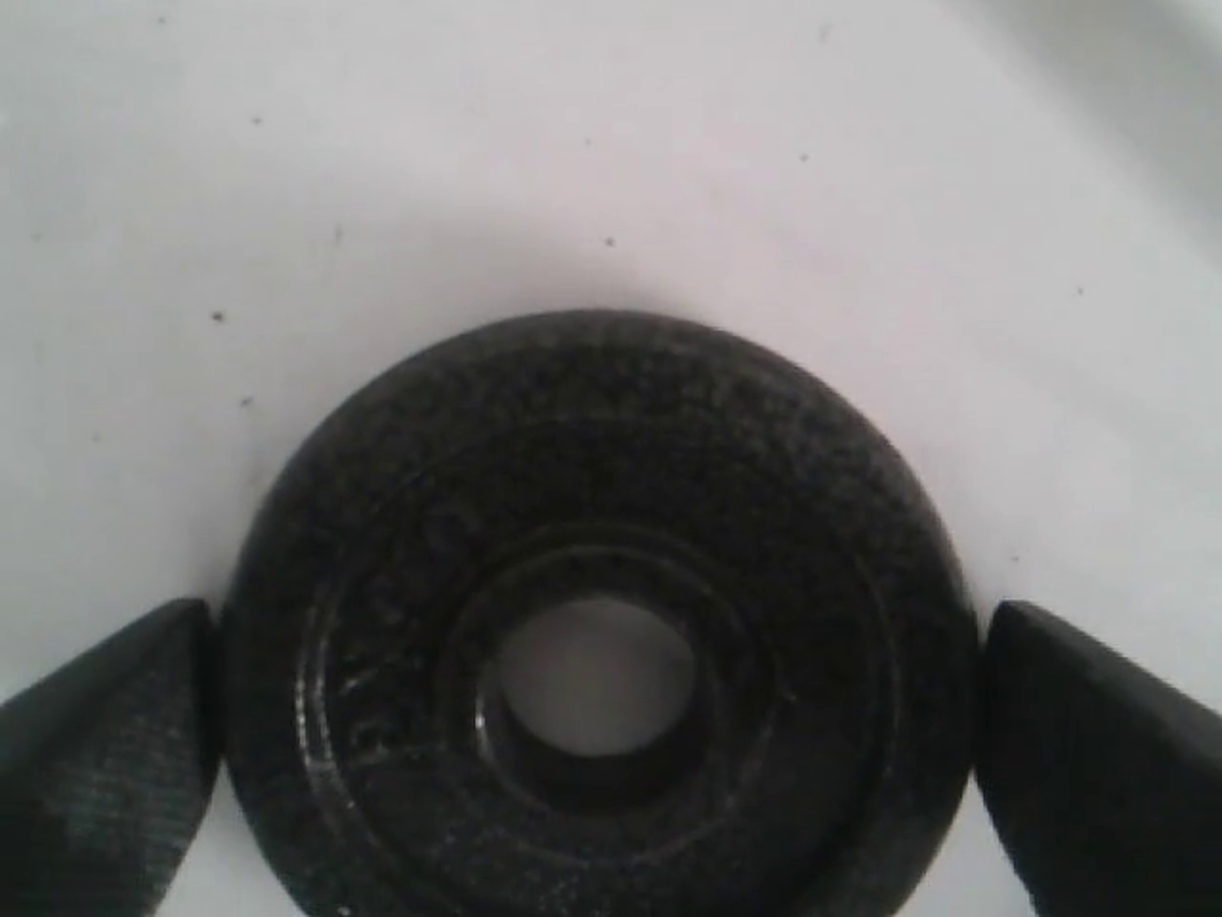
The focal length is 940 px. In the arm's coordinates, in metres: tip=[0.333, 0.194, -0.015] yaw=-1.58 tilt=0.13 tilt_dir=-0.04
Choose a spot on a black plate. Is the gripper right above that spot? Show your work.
Black plate: pixel (594, 480)
Going straight down, the gripper lands at: (604, 669)
Gap right in the image ≈ -0.002 m
Gap up in the image ≈ 0.028 m
Image right, in the arm's axes = (cos(yaw), sin(yaw)) = (cos(-1.58), sin(-1.58)) = (-0.009, -1.000)
Image up, in the arm's axes = (-sin(yaw), cos(yaw)) = (1.000, -0.009)
Move = gap right × image right + gap up × image up = -0.002 × (-0.009, -1.000) + 0.028 × (1.000, -0.009) = (0.028, 0.002) m
Target = tip + move = (0.333, 0.194) + (0.028, 0.002) = (0.361, 0.196) m
Distance to move = √(0.028² + 0.002²) = 0.028 m
Lined up (within 0.02 m)? 0.028 ≥ 0.02, so no
